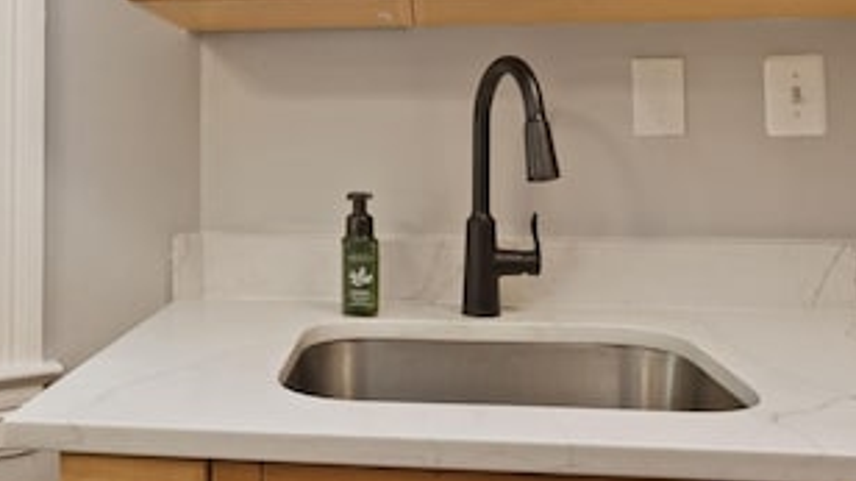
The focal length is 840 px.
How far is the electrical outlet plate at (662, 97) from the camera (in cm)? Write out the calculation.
Edge pixels: (658, 57), (658, 138)
Real size ≈ 13.5 cm
Size in the image = 138 - 57 = 81 px
Distance = focal length × real size / size in the image = 840 × 13.5 / 81 = 140.0 cm
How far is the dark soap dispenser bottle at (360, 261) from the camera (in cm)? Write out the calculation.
Edge pixels: (362, 191), (359, 316)
Real size ≈ 19.3 cm
Size in the image = √((362 - 359)² + (316 - 191)²) = 125 px
Distance = focal length × real size / size in the image = 840 × 19.3 / 125 = 129.7 cm
